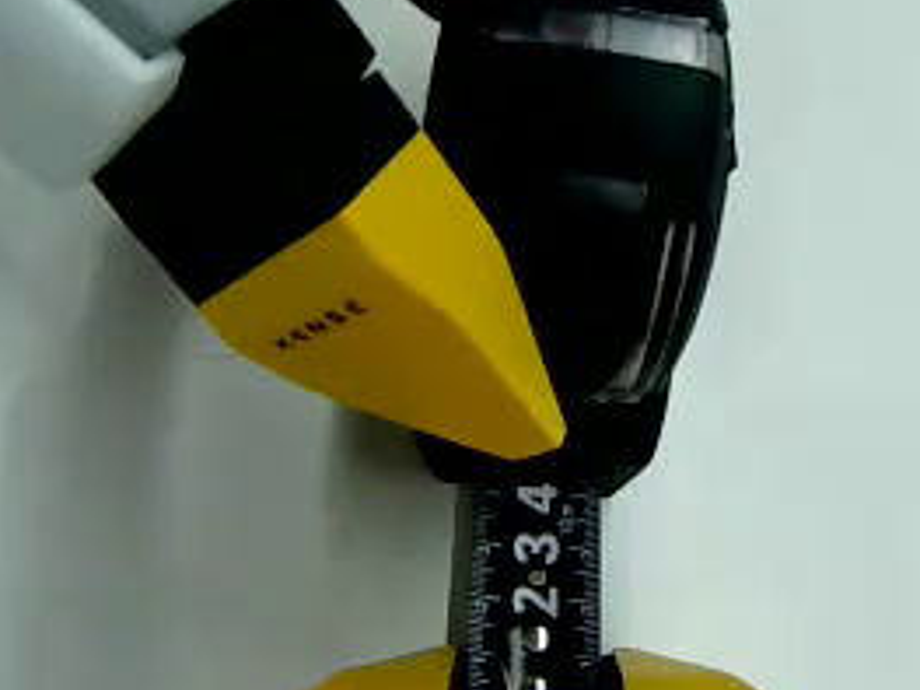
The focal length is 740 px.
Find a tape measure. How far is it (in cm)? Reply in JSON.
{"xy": [533, 534], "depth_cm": 12.2}
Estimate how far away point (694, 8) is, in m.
0.096
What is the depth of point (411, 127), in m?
0.077
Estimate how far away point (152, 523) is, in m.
0.133
